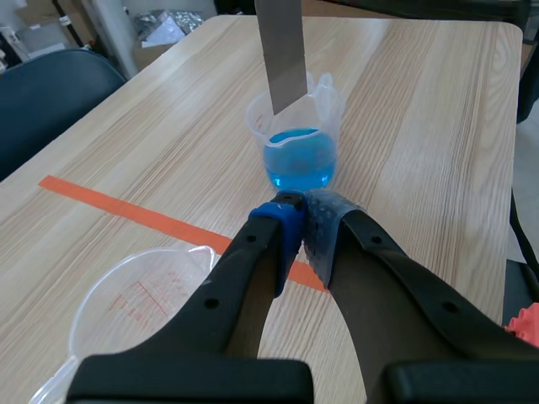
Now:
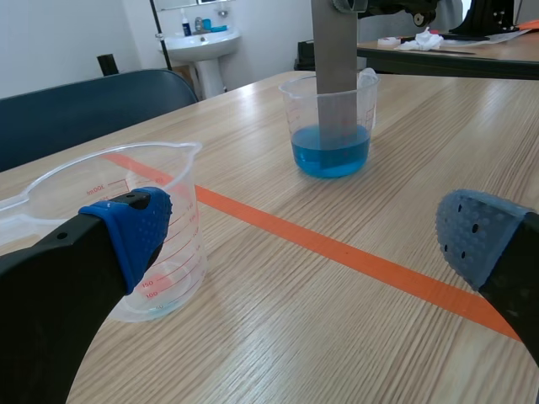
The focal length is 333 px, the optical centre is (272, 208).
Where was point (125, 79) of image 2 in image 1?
[33, 70]
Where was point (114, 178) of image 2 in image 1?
[129, 285]
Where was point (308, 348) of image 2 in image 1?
[339, 391]
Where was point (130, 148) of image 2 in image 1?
[138, 257]
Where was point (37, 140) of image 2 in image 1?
out of view
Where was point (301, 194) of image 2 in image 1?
hidden
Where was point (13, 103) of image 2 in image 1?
out of view
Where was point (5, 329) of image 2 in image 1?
on the gripper
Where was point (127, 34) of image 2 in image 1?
out of view
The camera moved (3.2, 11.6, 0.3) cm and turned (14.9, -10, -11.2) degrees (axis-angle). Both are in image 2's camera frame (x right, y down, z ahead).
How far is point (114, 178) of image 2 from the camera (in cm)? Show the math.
In image 1: (129, 285)
Lens distortion: small
With the camera's turn undone = (129, 285) rotated by (-14.9, 10, 11.2) degrees = (164, 350)
Disparity in y = 350 - 178 = 172 px
Pixels from centre = 350 - 208 = 142 px
Depth = (focal length * move down - pixels from centre * move ahead) / disparity = (333 * 11.6 - 142 * 0.3) / 172 = (3862.8 - 42.6) / 172 = 3820.2 / 172 = 22.2 cm
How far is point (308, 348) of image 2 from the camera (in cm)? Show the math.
In image 1: (339, 391)
Lens distortion: small
With the camera's turn undone = (339, 391) rotated by (-14.9, 10, 11.2) degrees = (367, 560)
Disparity in y = 560 - 348 = 212 px
Pixels from centre = 560 - 208 = 352 px
Depth = (focal length * move down - pixels from centre * move ahead) / disparity = (333 * 11.6 - 352 * 0.3) / 212 = (3862.8 - 105.6) / 212 = 3757.2 / 212 = 17.7 cm
